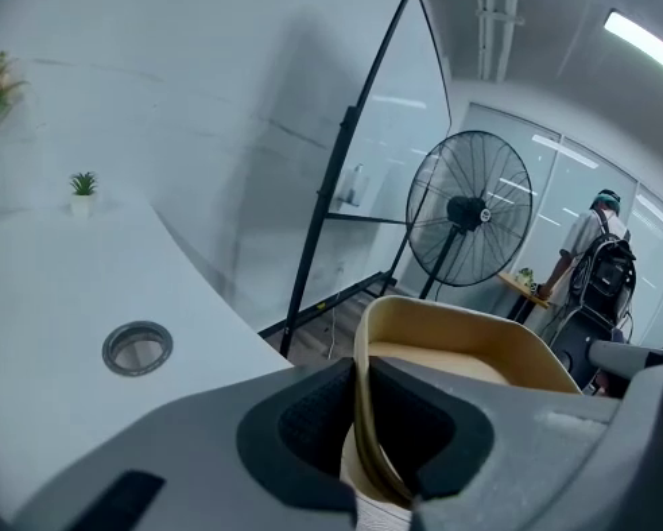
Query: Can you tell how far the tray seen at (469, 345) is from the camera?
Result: 15.1 centimeters.
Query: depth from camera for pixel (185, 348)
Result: 17.3 centimeters.
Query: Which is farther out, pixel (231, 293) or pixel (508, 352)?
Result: Pixel (231, 293).
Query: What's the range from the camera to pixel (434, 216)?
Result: 90.5 centimeters.
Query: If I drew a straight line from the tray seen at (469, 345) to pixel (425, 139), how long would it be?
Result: 120.9 centimeters.
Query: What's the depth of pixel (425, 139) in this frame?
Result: 96.4 centimeters.
